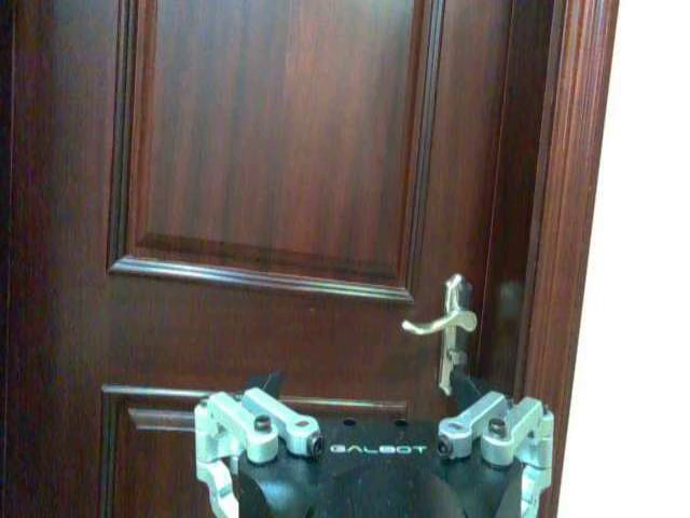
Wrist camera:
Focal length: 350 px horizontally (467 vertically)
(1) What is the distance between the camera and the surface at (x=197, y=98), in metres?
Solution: 0.472 m
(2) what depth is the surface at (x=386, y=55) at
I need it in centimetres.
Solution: 51.3 cm
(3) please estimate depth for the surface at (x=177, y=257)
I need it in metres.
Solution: 0.480 m
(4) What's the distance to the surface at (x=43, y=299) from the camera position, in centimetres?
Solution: 45.2 cm
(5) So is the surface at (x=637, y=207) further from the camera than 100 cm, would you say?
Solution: No
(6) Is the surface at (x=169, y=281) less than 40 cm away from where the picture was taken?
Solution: No
